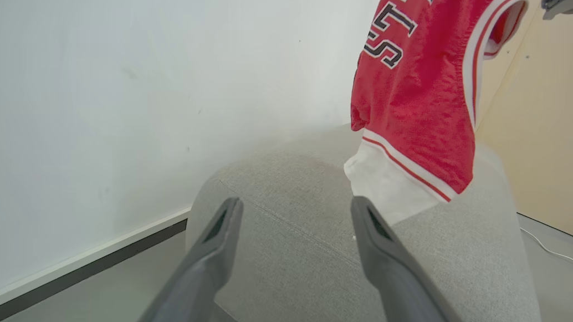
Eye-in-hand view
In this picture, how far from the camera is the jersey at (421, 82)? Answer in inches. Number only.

10.4

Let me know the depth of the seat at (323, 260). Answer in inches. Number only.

13.9

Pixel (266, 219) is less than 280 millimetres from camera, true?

nope

